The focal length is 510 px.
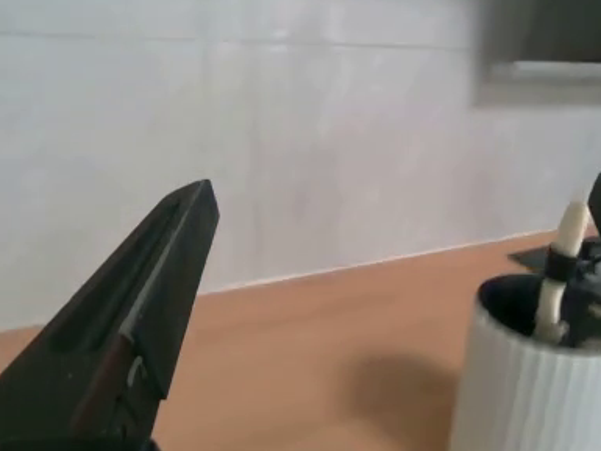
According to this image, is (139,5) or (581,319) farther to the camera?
(139,5)

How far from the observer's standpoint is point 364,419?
0.592m

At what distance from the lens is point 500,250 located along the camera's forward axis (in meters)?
1.072

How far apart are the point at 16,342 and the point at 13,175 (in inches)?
8.57

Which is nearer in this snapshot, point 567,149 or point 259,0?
point 259,0

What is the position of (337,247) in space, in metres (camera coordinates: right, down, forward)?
(0.073, 0.041, 0.962)

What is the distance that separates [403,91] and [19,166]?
0.589 meters

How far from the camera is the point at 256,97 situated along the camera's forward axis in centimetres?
78.7

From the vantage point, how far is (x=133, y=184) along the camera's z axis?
77.5cm

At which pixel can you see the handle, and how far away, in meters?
[565, 250], 0.398 meters

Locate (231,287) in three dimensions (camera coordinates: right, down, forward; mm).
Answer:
(-113, 106, 896)

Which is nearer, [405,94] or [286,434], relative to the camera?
[286,434]

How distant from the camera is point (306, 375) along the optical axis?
0.665 meters

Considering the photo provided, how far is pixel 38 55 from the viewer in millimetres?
667

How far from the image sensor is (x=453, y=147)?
0.974m

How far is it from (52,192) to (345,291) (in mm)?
464

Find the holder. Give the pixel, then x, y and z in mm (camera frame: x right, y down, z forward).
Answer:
[542, 398], at (212, 152, 424)

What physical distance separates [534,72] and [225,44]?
54.3cm

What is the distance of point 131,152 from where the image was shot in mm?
754
